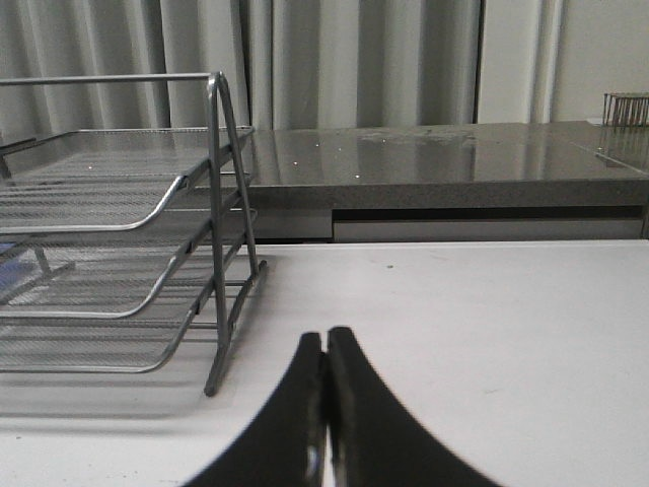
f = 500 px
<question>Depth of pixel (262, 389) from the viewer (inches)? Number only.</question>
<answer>17.5</answer>
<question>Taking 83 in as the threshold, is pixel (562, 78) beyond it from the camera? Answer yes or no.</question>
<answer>no</answer>
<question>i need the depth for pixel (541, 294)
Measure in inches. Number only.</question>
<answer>23.2</answer>
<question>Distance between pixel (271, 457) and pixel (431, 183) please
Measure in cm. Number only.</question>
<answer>68.1</answer>
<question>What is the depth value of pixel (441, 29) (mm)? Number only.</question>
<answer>1215</answer>
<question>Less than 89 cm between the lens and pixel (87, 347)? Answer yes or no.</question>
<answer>yes</answer>
